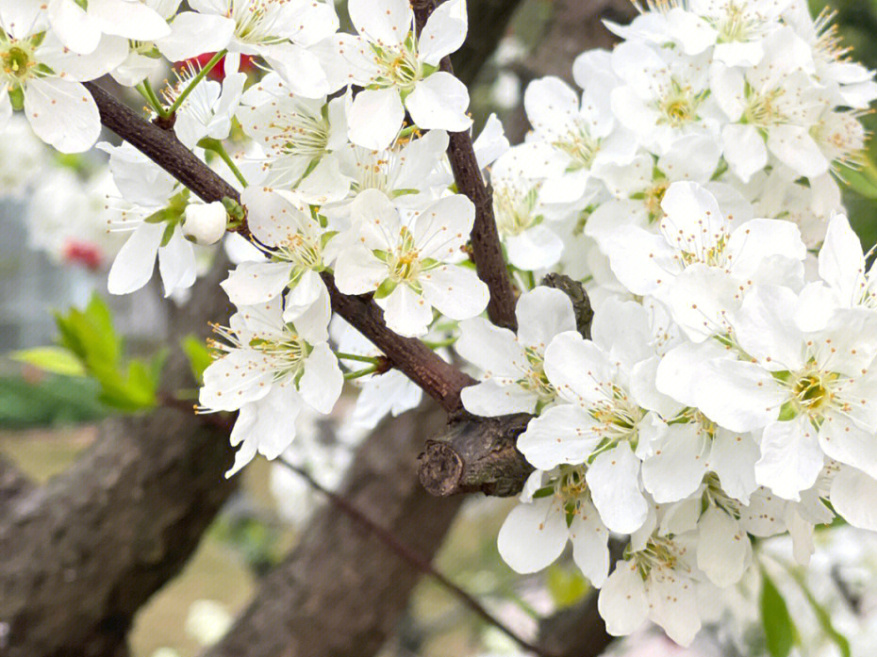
**What distance is the spot at (65, 41) from the camera at?**
192 mm

**Please tell me the depth of the knot on branch as seen from the camera.**
209 mm

**The leaf cluster at (99, 358) closer than 700 mm to the lens?**
yes

**I'd like to know the distance between the leaf cluster at (99, 358) and the knot on branch at (476, 457).**
142 mm

**the camera and the flower cluster at (714, 312) less than 410 mm apart?**
yes

**Estimate the distance that separates the spot at (694, 229) and the flower cluster at (714, 312).**
16 mm

**How far is the spot at (796, 73) away from the spot at (697, 377)?**
53 mm

